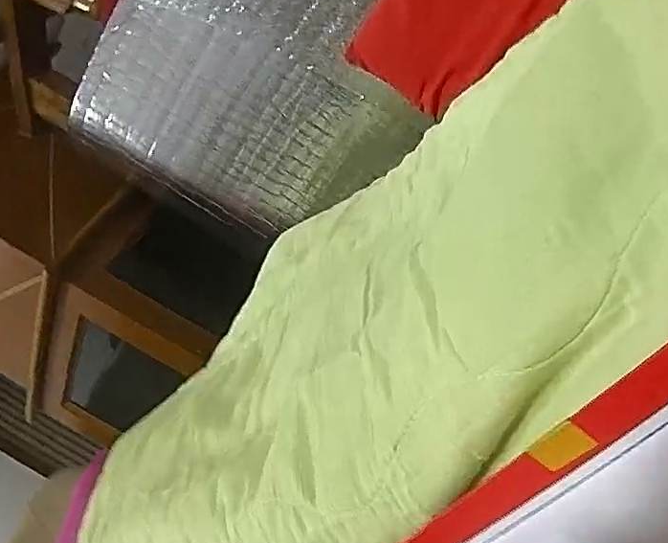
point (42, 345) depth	37.2in.
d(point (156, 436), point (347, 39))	21.9in.
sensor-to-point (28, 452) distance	159.2in.
